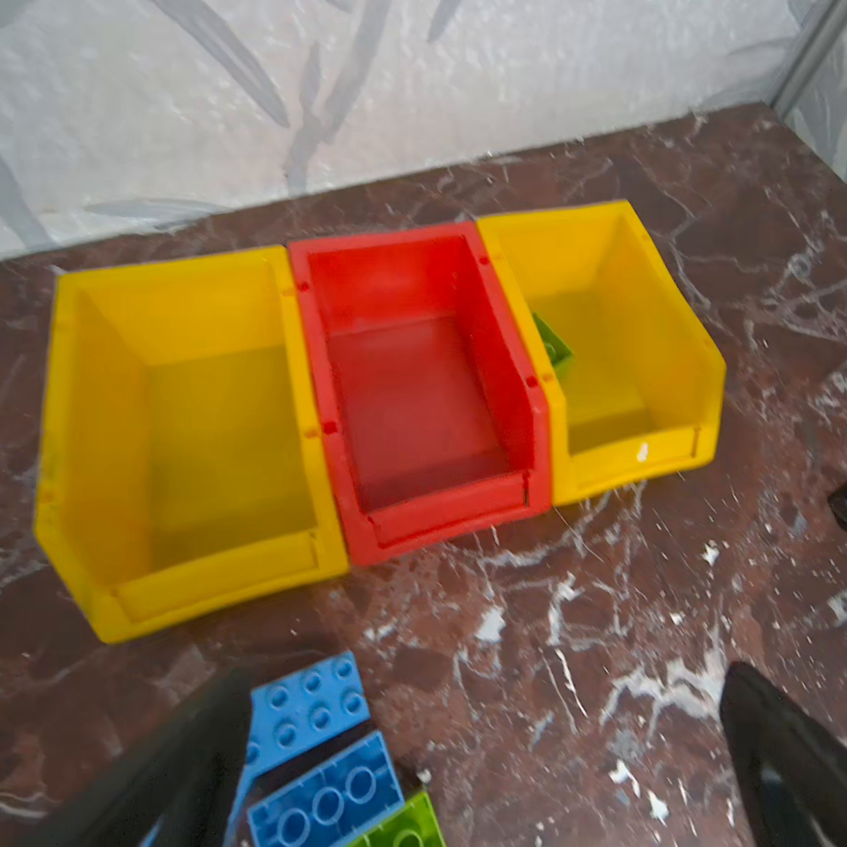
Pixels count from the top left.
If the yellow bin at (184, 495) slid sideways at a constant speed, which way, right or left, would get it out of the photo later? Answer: right
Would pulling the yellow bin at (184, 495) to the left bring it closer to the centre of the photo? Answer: no
